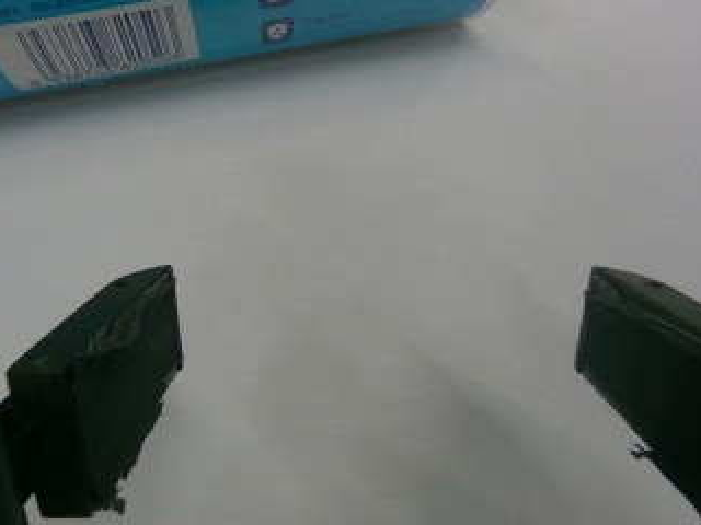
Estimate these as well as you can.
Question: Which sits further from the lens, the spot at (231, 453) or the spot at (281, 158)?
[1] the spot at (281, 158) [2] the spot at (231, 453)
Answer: [1] the spot at (281, 158)

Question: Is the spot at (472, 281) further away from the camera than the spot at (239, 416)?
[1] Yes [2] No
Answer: [1] Yes

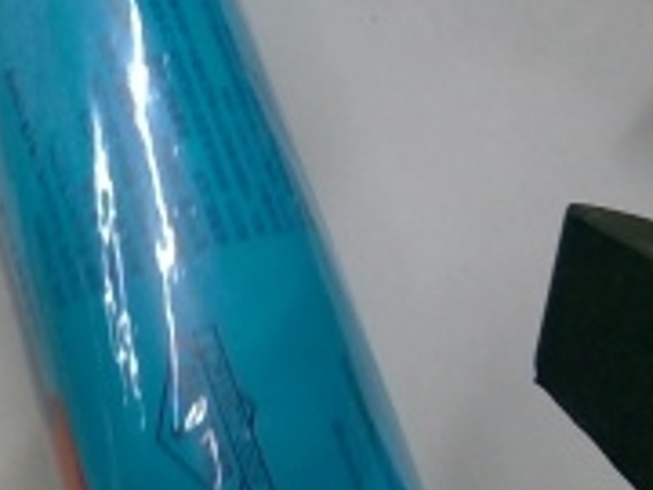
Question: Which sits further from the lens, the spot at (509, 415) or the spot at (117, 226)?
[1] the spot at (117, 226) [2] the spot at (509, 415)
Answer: [2] the spot at (509, 415)

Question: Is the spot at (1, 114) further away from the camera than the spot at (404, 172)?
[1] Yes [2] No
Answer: [2] No

